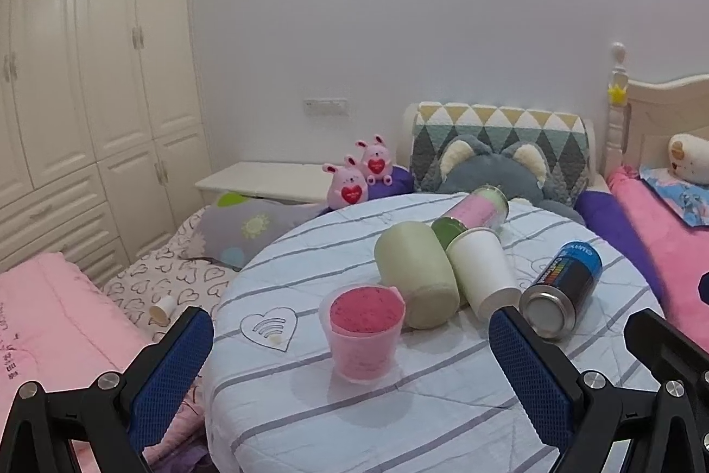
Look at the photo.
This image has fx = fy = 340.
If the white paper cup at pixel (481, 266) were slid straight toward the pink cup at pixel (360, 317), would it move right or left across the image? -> left
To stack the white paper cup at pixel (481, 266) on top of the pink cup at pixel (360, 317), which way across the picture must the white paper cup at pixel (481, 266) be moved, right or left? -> left
